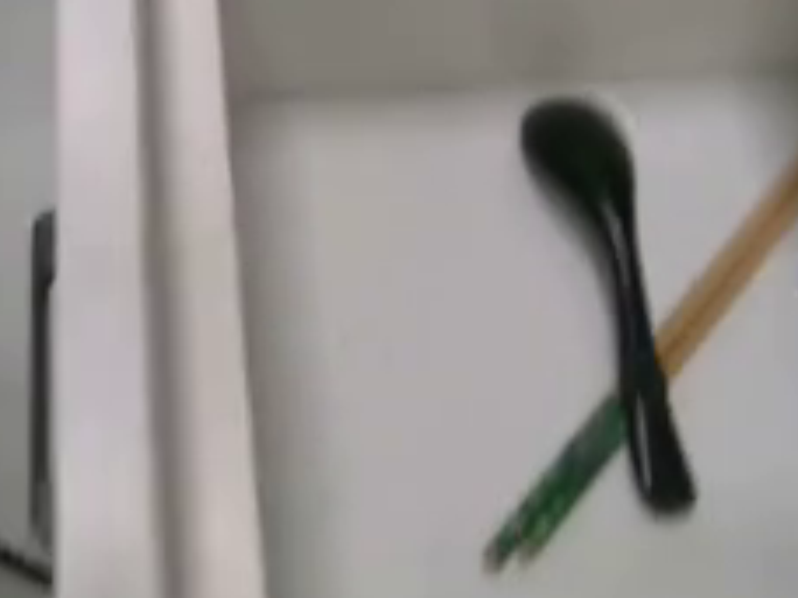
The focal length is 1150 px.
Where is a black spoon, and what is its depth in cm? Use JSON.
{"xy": [572, 138], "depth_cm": 41.6}
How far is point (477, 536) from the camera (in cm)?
37.0
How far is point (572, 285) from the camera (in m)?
0.412
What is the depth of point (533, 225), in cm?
42.3
